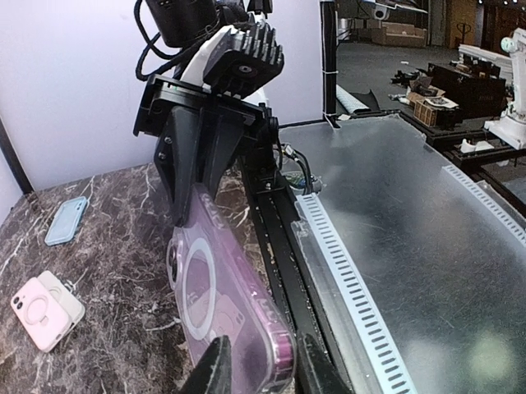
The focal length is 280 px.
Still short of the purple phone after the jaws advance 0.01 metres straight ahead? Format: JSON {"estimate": true}
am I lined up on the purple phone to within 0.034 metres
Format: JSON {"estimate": true}
